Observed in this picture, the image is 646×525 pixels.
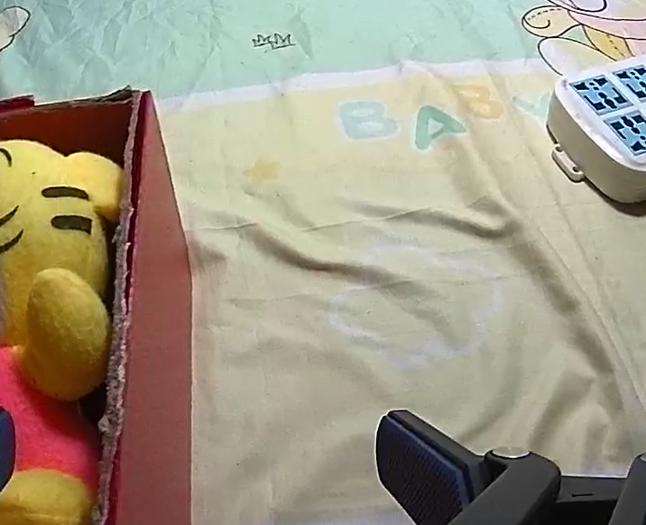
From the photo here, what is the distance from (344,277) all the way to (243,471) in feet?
0.39

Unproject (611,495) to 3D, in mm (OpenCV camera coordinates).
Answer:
(44, 34, 91)

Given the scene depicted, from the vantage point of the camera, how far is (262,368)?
0.33 m

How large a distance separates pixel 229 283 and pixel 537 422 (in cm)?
17.7

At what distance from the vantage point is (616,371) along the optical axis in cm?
32.0

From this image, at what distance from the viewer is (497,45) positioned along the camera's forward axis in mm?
496

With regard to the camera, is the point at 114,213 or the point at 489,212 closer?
the point at 114,213

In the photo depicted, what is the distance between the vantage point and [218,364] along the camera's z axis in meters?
0.33

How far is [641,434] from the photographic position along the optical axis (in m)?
0.31

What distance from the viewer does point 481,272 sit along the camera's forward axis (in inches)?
14.48

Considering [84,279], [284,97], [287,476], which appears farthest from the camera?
[284,97]

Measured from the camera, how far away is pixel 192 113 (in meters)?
0.45

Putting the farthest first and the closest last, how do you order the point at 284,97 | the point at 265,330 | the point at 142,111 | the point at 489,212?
the point at 284,97, the point at 489,212, the point at 265,330, the point at 142,111

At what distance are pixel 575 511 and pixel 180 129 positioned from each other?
1.302ft

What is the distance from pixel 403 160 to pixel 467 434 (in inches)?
7.20

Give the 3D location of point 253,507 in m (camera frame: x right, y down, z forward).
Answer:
(-0.029, 0.110, 0.290)

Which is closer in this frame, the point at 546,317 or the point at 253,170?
the point at 546,317

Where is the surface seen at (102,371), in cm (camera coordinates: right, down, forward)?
(-7.1, 3.6, 21.1)

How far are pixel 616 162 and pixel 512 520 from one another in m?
0.35

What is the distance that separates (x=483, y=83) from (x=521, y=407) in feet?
0.81

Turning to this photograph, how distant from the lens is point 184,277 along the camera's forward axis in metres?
0.34

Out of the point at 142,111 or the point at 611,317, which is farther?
the point at 611,317

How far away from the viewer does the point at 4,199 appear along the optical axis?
21.8cm
